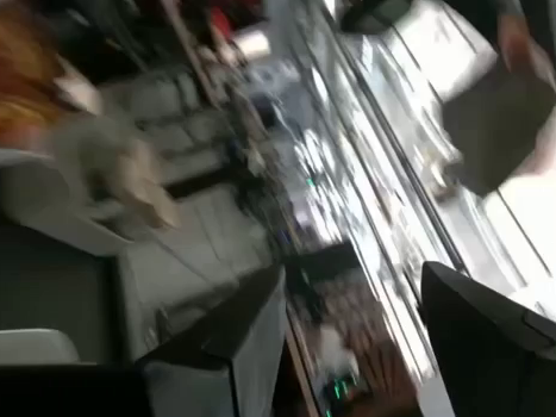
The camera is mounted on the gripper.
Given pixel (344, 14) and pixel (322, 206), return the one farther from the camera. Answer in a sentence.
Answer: As for pixel (344, 14) and pixel (322, 206), the farther away is pixel (322, 206).
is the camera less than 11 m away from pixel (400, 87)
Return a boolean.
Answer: True
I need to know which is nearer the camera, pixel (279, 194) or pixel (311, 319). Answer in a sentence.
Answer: Out of pixel (279, 194) and pixel (311, 319), closest to the camera is pixel (311, 319).
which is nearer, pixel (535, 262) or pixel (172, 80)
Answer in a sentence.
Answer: Of pixel (172, 80) and pixel (535, 262), the one nearer the lens is pixel (535, 262).
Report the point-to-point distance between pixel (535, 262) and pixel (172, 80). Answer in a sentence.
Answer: From pixel (535, 262) to pixel (172, 80) it is 3.82 m.
